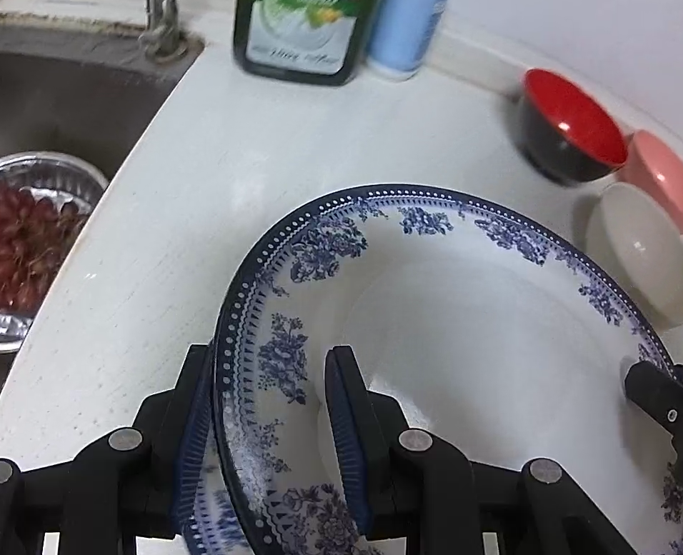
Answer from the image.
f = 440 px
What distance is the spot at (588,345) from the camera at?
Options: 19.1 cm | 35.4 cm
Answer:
19.1 cm
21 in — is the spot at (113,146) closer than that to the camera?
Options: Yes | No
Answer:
Yes
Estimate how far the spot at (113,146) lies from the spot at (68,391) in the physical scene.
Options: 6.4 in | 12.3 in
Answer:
12.3 in
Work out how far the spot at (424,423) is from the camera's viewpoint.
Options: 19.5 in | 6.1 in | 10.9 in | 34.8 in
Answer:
6.1 in
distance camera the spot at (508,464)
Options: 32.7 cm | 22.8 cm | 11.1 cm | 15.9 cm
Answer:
15.9 cm
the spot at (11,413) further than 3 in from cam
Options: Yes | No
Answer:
Yes
